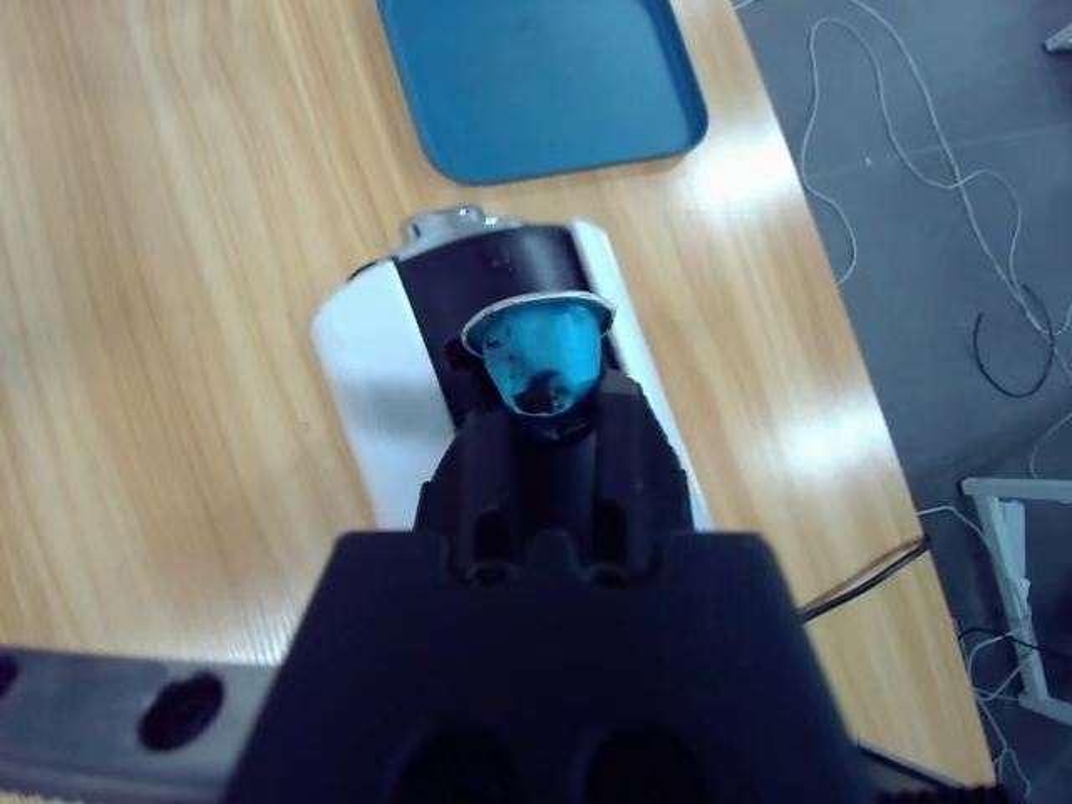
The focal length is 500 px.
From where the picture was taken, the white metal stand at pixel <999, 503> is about 147.2 centimeters away.
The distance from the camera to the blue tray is 36.5 centimeters.
